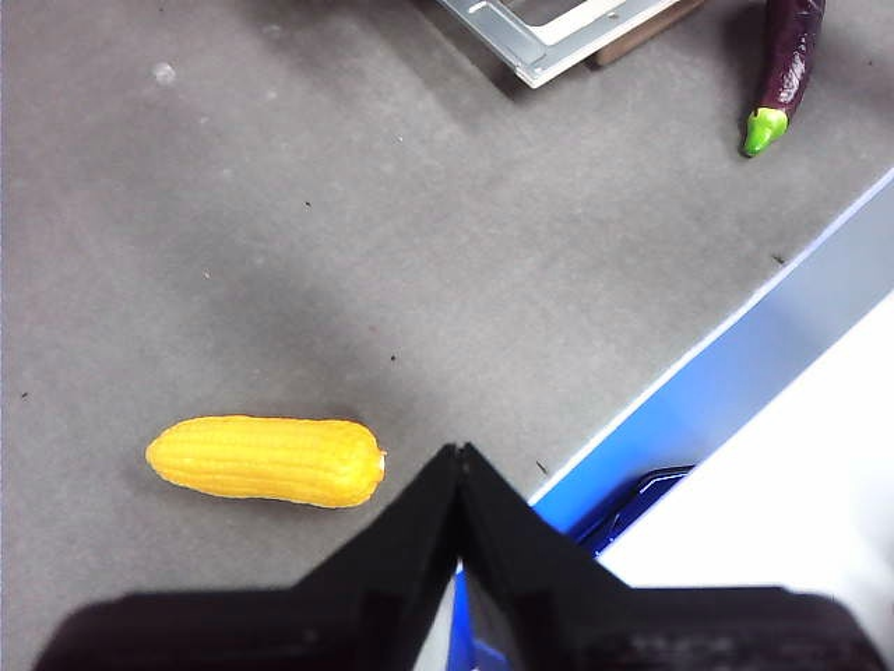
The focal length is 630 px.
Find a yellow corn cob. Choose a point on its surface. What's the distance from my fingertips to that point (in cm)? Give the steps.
Where the fingertips would meet: at (462, 488), depth ~ 12.3 cm
Yellow corn cob: at (321, 462), depth ~ 33.7 cm
Ahead = object depth - fingertip depth = 33.7 - 12.3 = 21.4 cm
Right of the fingertips ~ -7.3 cm
Down from the fingertips ~ 3.7 cm
Straight-line distance = sqrt(ahead**2 + right**2 + down**2) = sqrt(21.4**2 + (-7.3)**2 + 3.7**2) = 22.9 cm
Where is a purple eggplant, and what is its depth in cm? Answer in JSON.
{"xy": [792, 24], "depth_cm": 46.3}
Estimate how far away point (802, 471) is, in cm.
37.8
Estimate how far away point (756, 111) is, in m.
0.454
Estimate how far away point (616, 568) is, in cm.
36.9
